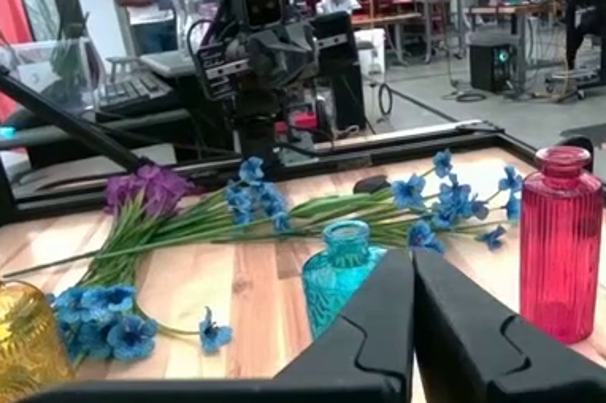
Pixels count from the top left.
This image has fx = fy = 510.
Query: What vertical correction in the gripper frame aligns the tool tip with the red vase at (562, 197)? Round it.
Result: down by 0.07 m
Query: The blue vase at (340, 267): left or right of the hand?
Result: left
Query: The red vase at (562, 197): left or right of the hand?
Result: right
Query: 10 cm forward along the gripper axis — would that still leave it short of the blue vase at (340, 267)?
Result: yes
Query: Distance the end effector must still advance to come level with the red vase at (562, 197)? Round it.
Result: 0.21 m
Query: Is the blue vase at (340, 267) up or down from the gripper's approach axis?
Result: down
